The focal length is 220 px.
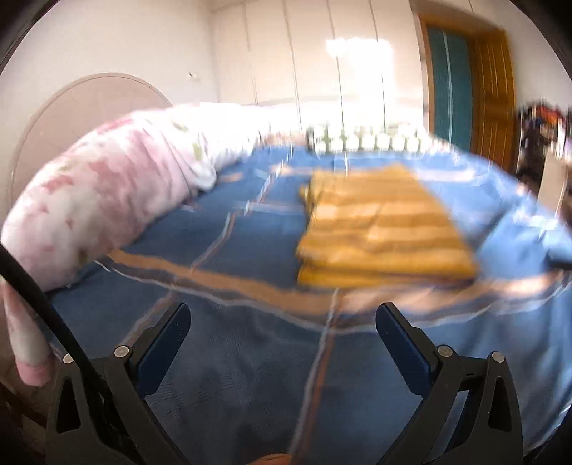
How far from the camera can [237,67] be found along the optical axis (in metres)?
1.70

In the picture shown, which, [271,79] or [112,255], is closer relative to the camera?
[112,255]

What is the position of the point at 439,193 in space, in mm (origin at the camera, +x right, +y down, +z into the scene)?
(328, -100, 374)

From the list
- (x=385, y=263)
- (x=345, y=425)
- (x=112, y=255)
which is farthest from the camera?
(x=112, y=255)

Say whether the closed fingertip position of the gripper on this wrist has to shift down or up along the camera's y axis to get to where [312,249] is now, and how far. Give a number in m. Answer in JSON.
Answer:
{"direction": "up", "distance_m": 0.026}

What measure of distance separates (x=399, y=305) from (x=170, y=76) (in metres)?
2.00

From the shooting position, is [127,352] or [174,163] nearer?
[127,352]

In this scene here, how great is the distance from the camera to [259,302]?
206mm

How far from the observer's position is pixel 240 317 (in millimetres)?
186

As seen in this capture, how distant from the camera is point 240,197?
1.398 ft

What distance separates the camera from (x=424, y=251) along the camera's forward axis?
0.645ft

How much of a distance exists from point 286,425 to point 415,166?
64.3 cm

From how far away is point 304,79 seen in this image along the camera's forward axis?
1686 millimetres

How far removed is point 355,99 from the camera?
1.71m

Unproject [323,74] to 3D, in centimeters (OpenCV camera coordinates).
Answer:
(36.8, -157.0, 162.3)

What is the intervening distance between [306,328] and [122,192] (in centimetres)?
33.6

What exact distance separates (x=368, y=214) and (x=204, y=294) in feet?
0.69

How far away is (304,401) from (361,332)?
7.4 centimetres

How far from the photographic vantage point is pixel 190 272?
10.00 inches

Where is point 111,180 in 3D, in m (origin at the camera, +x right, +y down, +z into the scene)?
(-0.271, -0.093, 0.256)

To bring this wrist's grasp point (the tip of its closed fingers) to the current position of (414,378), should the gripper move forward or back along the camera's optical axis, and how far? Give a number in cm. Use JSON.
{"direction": "back", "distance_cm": 6.9}

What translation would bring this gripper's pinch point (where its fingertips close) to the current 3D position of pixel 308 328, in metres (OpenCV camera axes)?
(0.020, 0.039, 0.043)

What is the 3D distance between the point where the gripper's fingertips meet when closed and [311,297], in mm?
83

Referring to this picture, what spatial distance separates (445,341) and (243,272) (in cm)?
22.1

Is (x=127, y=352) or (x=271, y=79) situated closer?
(x=127, y=352)

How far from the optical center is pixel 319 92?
1.74 meters

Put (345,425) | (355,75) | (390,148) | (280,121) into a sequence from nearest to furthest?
(345,425)
(390,148)
(355,75)
(280,121)
